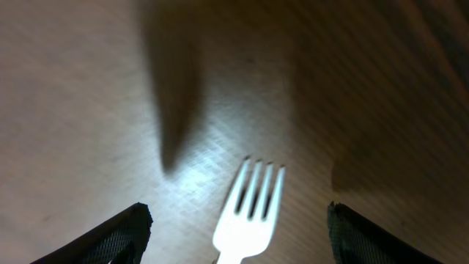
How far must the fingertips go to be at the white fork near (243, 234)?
From the end effector fingertips to the white fork it is 0.9 in.
